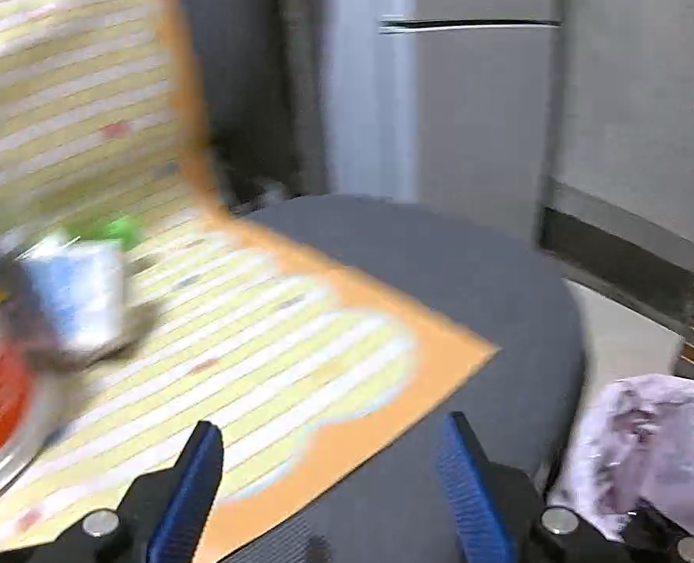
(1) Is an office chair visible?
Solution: Yes
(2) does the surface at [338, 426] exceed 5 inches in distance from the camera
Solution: Yes
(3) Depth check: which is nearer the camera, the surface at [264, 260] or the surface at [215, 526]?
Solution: The surface at [215, 526]
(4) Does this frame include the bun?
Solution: No
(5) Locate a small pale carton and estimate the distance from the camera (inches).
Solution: [76, 294], 11.3 inches
